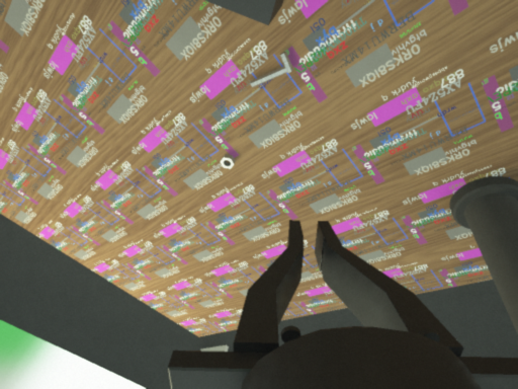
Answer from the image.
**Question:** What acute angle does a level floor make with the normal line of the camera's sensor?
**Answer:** Approximately 47 degrees

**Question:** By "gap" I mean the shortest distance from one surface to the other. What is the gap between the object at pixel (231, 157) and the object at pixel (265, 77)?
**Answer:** Approximately 5 inches

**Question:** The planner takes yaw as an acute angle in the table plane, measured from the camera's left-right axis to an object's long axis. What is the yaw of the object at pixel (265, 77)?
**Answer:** Approximately 27 degrees

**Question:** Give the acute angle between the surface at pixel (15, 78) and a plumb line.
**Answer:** Approximately 90 degrees

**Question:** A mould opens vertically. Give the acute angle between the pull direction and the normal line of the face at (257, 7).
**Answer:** Approximately 0 degrees

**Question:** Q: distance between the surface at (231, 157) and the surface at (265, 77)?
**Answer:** Approximately 5 inches

